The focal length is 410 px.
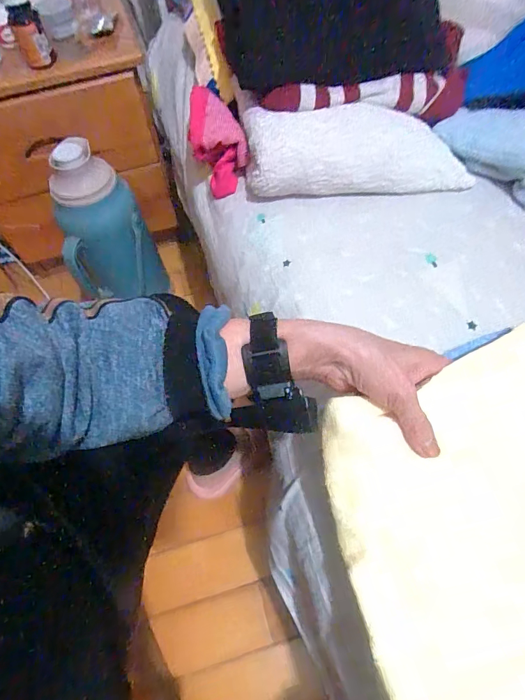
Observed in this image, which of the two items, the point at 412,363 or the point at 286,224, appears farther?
the point at 286,224

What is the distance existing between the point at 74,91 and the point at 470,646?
896 millimetres

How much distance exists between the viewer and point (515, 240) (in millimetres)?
520

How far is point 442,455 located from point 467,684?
0.150m

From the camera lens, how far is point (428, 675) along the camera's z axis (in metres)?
0.281

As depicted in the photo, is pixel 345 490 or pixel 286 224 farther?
pixel 286 224

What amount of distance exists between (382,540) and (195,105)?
2.040ft

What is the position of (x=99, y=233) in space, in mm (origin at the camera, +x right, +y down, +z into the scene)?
(-295, -212, 741)

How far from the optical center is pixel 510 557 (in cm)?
30.9

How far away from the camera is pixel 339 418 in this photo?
0.335 m

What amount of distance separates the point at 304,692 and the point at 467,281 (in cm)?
63.2

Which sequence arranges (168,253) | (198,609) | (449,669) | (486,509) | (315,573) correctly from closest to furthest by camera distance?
(449,669) < (486,509) < (315,573) < (198,609) < (168,253)

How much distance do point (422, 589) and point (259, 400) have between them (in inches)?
7.44

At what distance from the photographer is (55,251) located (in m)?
0.934

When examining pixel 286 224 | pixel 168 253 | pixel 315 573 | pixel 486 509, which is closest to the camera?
pixel 486 509

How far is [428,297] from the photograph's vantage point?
18.56 inches

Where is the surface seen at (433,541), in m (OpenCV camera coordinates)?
(0.134, 0.151, 0.321)

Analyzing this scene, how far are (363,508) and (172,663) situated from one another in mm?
516

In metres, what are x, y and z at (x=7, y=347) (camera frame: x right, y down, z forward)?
(-0.154, -0.002, 0.246)

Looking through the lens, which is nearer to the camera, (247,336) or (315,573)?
(247,336)

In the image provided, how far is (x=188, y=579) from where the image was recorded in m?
0.690

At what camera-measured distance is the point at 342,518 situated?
0.338m

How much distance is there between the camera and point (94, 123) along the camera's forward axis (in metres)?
0.738
